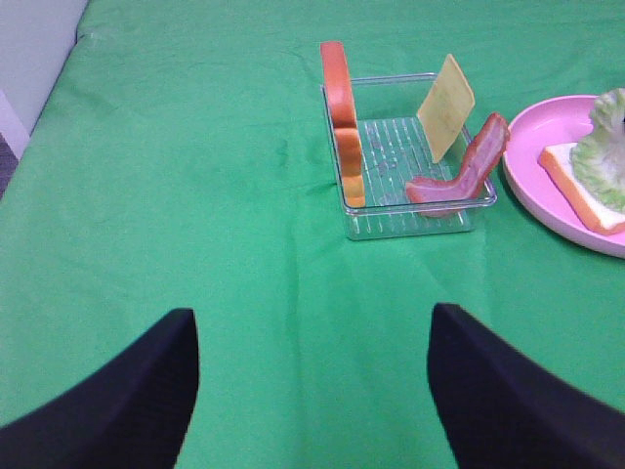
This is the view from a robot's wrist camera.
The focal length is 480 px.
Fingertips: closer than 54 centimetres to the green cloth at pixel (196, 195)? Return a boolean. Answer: true
